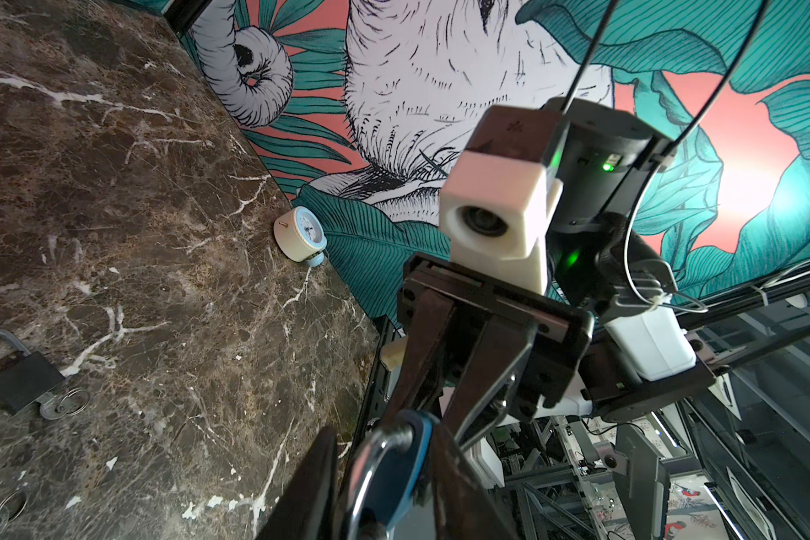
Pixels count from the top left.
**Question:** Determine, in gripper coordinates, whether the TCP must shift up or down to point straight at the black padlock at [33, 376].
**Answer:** down

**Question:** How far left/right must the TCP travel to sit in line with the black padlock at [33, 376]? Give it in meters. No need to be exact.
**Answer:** left 0.25 meters

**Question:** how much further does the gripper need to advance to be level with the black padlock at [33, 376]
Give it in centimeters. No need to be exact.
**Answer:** roughly 11 centimeters

